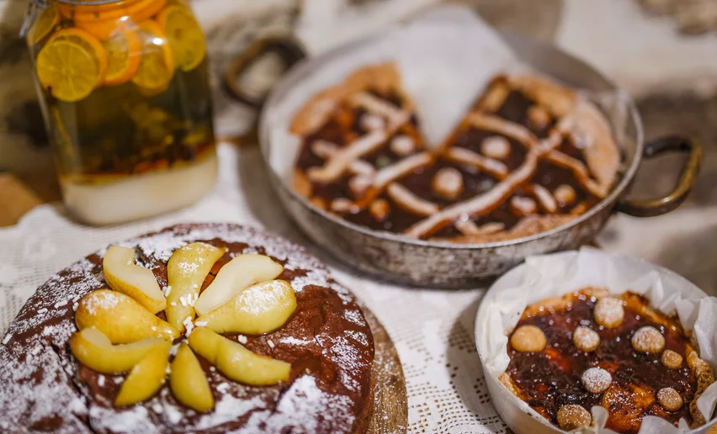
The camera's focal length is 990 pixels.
relative depth the spot at pixel (645, 97) wrt the spot at pixel (50, 63): 31.3 cm
the lemon slice in jar near (71, 65) z distance from camera: 78.5 cm
the pear slice on cake near (120, 318) ↔ the lemon slice in jar near (71, 65) distance: 21.9 cm
